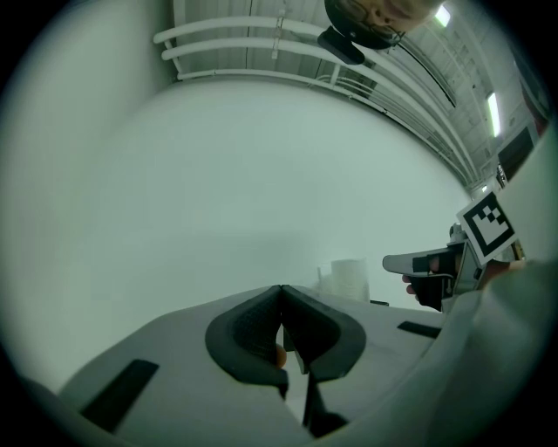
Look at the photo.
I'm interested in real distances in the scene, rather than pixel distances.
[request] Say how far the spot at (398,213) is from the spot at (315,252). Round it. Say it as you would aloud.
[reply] thirty-eight centimetres
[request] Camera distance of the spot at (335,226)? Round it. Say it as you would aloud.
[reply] thirty-one centimetres
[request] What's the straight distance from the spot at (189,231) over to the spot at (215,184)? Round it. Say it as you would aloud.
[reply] thirteen centimetres
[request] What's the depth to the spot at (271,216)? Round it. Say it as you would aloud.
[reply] thirty centimetres
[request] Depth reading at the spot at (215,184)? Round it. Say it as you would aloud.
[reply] thirty-one centimetres
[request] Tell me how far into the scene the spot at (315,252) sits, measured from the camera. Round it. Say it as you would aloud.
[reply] twenty-eight centimetres
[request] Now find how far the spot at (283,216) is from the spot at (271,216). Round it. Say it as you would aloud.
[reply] three centimetres
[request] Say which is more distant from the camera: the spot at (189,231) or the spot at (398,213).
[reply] the spot at (398,213)
